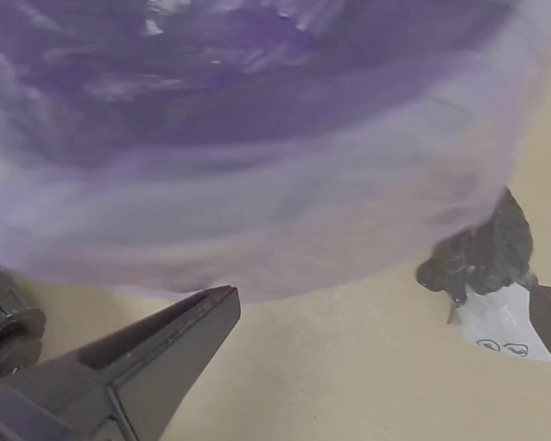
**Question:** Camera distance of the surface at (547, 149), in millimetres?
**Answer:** around 270 mm

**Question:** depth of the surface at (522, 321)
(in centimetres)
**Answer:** around 21.8 cm

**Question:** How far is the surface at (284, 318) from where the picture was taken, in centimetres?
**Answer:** around 30.4 cm

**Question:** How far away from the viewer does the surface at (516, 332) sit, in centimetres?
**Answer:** around 22.2 cm

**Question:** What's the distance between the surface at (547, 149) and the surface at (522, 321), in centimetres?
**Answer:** around 20.8 cm

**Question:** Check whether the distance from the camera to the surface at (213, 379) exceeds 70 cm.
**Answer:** no

